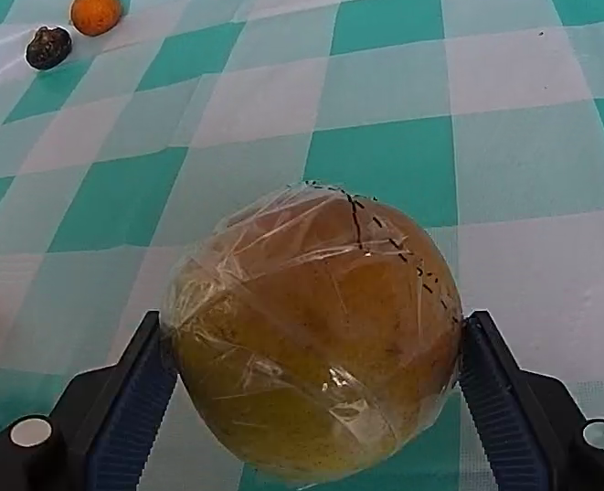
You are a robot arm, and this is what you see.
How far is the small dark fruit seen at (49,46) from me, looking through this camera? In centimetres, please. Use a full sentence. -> From the lens, the small dark fruit seen at (49,46) is about 36.1 cm away.
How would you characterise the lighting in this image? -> The lighting is soft and fairly even, with some bright reflections on shiny surfaces.
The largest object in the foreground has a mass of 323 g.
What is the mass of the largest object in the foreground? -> 323 g
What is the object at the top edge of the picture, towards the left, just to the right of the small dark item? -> A small, round orange fruit
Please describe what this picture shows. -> A gripper's two black jaws are on either side of a large yellow-orange fruit wrapped in clear plastic, above a green and white checked cloth with an orange fruit and a dark, wrinkled item in the background.
